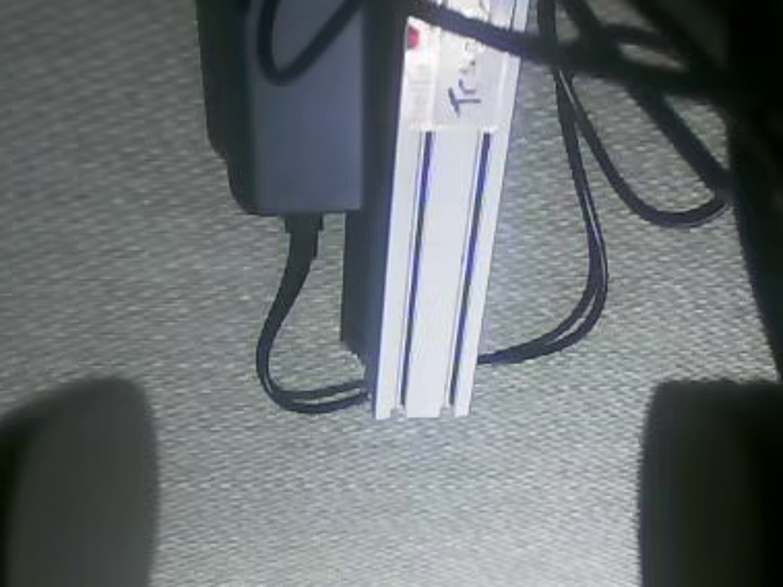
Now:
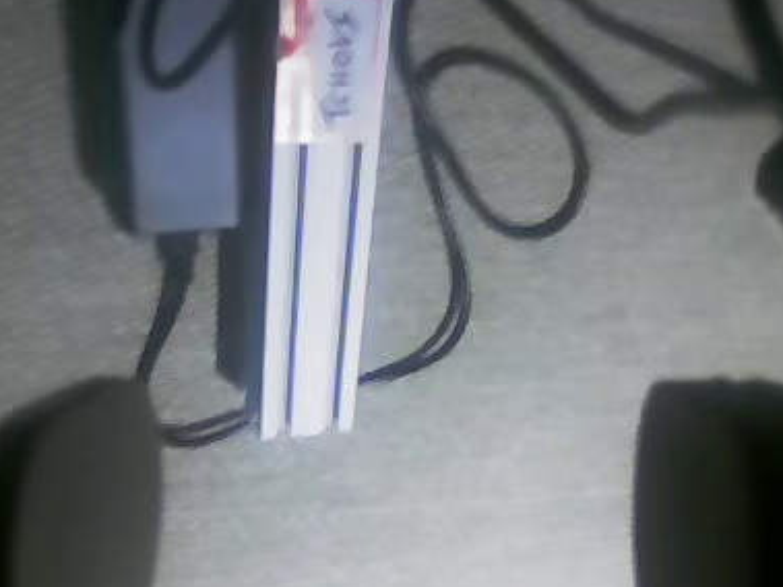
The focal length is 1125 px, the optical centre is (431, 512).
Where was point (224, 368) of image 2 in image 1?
[347, 340]
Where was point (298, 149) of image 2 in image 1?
[423, 136]
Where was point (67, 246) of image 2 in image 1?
[197, 215]
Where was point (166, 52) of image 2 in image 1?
[282, 45]
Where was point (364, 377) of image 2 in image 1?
[487, 358]
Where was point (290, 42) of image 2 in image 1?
[416, 30]
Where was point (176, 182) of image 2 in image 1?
[294, 167]
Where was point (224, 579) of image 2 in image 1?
[340, 537]
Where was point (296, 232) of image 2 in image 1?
[419, 217]
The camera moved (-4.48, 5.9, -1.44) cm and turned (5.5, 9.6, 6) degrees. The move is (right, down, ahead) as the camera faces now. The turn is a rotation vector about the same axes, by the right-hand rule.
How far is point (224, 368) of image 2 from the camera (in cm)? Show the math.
Same point in image 1: (347, 340)
Lens distortion: small
With the camera's turn undone = (347, 340) rotated by (-5.5, -9.6, -6) degrees = (143, 466)
Parallax in y = 466 - 368 = 98 px
Pixels from centre = 466 - 512 = -46 px
Depth = (focal length * move down - pixels from centre * move ahead) / parallax = (1125 * 5.9 - (-46) * (-1.44)) / 98 = (6637.5 - 66.24) / 98 = 6571.26 / 98 = 67.1 cm
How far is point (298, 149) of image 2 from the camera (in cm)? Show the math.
Same point in image 1: (423, 136)
Lens distortion: small
With the camera's turn undone = (423, 136) rotated by (-5.5, -9.6, -6) degrees = (202, 260)
Parallax in y = 260 - 149 = 111 px
Pixels from centre = 260 - 512 = -252 px
Depth = (focal length * move down - pixels from centre * move ahead) / parallax = (1125 * 5.9 - (-252) * (-1.44)) / 111 = (6637.5 - 362.88) / 111 = 6274.62 / 111 = 56.5 cm
